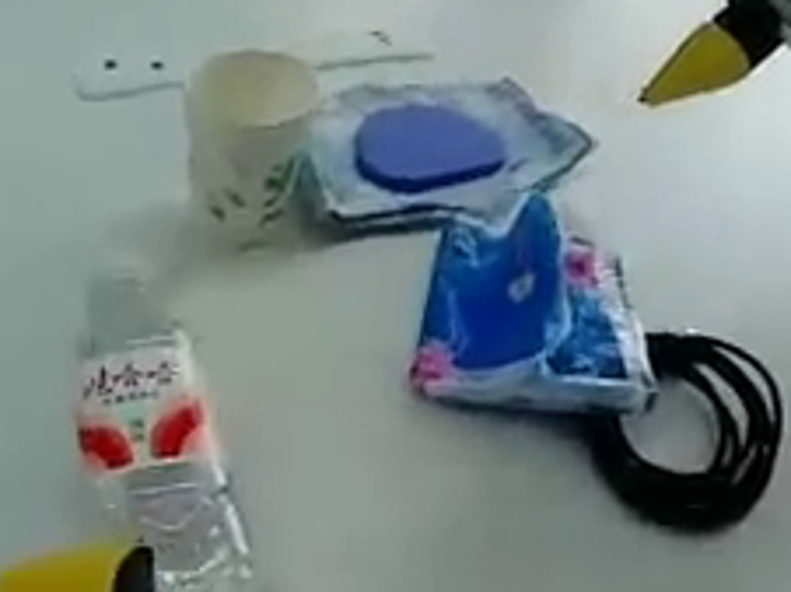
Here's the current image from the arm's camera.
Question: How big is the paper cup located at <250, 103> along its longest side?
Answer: I'd put the paper cup located at <250, 103> at 10.0 cm.

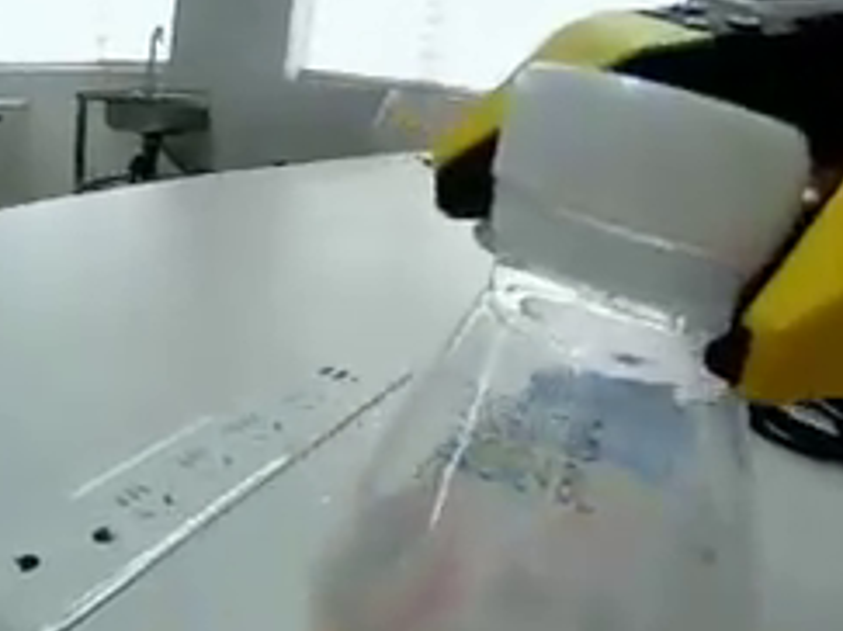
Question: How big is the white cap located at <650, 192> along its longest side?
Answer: I'd put the white cap located at <650, 192> at 3.0 cm.

